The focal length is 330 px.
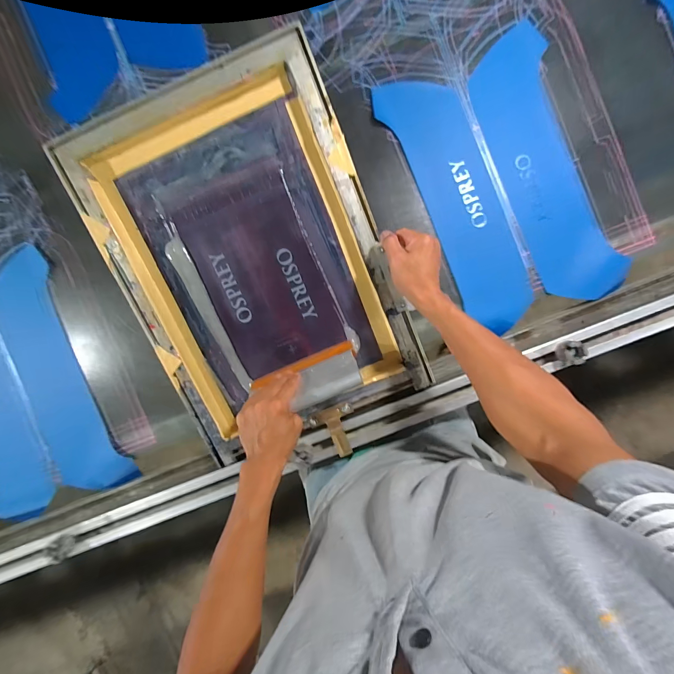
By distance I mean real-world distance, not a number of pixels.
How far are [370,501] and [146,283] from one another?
489mm

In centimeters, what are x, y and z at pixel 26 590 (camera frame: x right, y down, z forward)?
(-119.8, 97.8, 127.7)

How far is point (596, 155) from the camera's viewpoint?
1.886 ft

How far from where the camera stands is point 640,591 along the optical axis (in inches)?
7.19

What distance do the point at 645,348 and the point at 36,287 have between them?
1.935 m

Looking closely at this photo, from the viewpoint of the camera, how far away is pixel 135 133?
1.695ft

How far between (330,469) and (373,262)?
1.310 ft

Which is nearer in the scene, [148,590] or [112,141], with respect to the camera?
[112,141]

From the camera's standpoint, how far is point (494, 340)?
16.73 inches

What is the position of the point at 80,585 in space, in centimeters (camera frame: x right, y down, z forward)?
(-105.6, 102.2, 136.4)

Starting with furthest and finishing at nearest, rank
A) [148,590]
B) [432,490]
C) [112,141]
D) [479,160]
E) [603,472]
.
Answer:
[148,590], [479,160], [112,141], [432,490], [603,472]

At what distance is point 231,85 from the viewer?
49.1 cm

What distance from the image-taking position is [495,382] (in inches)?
15.89

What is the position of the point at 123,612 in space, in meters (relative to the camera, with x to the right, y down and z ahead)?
(-0.864, 1.116, 1.340)

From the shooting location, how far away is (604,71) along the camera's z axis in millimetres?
567

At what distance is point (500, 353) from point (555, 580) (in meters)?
0.260

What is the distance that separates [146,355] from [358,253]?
46.2cm

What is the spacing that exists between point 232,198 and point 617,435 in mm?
1601

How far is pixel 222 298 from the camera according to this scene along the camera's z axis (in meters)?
0.579

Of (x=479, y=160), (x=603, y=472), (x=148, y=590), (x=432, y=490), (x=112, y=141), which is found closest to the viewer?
(x=603, y=472)

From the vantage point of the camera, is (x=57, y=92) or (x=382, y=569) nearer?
(x=382, y=569)

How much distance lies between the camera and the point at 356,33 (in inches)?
23.05

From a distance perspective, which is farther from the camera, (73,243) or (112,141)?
(73,243)
